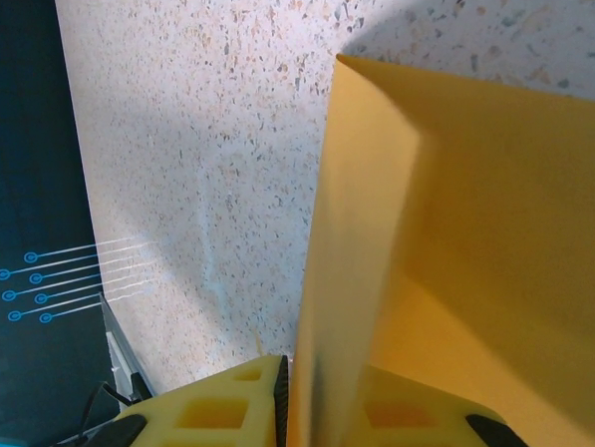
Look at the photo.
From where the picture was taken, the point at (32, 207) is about 57.5 cm away.
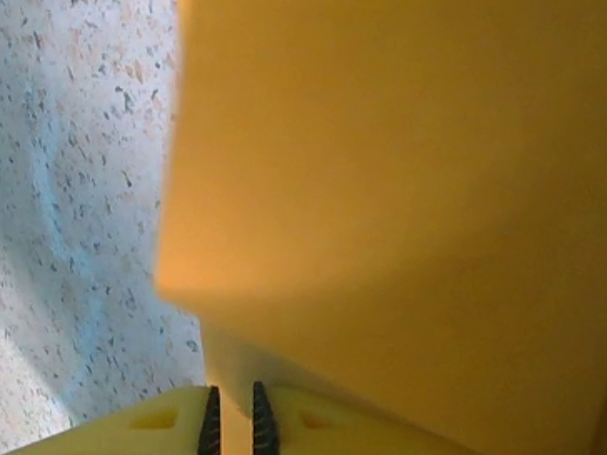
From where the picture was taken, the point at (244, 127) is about 8.3 cm away.
